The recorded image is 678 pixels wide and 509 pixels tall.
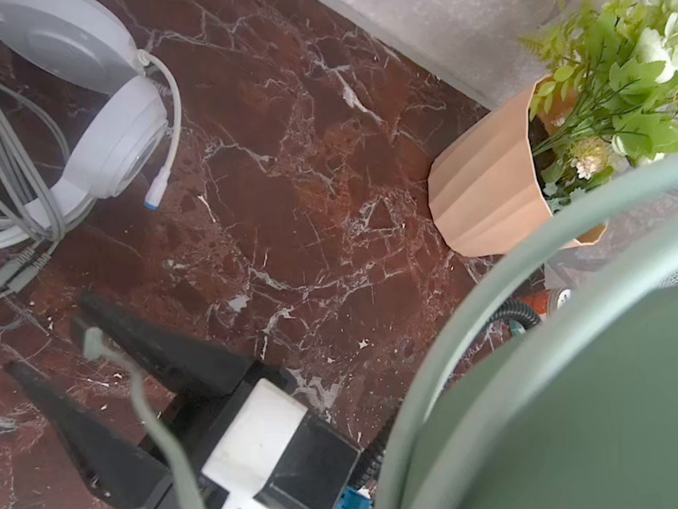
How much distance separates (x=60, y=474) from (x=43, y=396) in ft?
0.710

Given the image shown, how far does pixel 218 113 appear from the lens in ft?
1.673

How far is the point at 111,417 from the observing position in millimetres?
397

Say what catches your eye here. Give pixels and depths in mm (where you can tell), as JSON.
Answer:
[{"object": "thin green strand", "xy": [191, 496]}, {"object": "white headset", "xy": [70, 33], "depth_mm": 363}]

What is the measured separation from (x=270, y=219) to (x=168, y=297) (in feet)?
0.431

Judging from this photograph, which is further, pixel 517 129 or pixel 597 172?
pixel 597 172

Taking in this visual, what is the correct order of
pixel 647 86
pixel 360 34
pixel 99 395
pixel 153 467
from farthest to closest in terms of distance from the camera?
1. pixel 360 34
2. pixel 647 86
3. pixel 99 395
4. pixel 153 467

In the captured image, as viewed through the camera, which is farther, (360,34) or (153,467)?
(360,34)

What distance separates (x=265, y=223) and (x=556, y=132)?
14.55 inches

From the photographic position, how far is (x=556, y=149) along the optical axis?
0.576m

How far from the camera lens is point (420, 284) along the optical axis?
24.55 inches

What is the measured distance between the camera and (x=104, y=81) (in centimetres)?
41.4

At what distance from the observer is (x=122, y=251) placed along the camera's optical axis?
431 mm

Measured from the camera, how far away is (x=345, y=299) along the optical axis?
0.550 metres

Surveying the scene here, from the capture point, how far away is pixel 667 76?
45.6 cm

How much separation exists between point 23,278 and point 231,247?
0.167 meters

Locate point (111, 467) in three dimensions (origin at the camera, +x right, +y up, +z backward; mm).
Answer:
(-93, -83, -198)

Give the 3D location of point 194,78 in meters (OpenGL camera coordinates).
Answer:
(-0.139, 0.160, -0.502)
